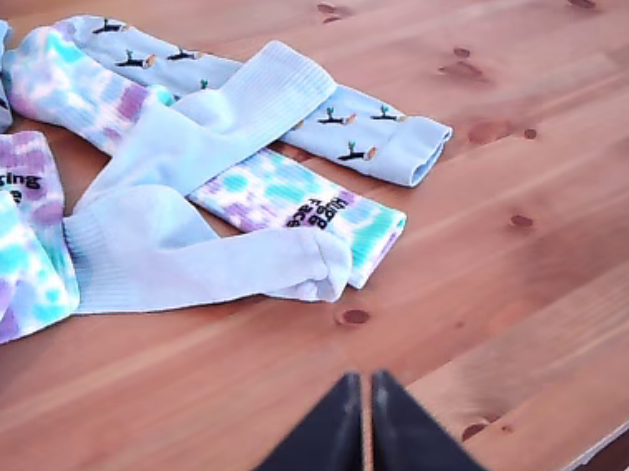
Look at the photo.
The z-distance from the camera to the point at <146, 82> is 0.563 m.
The depth of the point at <382, 65> exceeds that of the point at <2, 115> by 0.118 m.
The point at <231, 118> is at a depth of 0.537 m.
Straight-line distance, the point at <498, 307> to the point at <236, 407>: 0.185 m.
